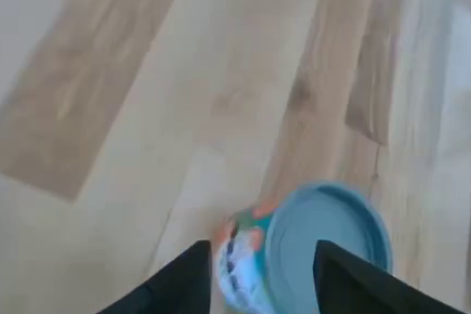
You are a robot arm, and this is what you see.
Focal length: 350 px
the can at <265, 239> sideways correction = 0.2 cm to the right
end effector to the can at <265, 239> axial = 2.1 cm
